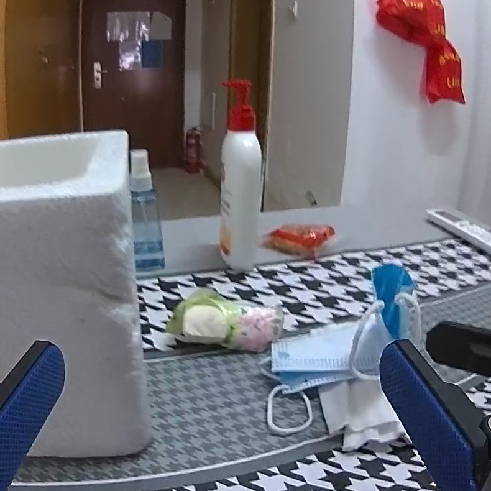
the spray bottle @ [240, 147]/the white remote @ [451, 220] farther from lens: white remote
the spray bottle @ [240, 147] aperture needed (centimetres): 4.0
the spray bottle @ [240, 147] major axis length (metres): 0.199
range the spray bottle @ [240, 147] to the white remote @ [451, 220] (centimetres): 38.2
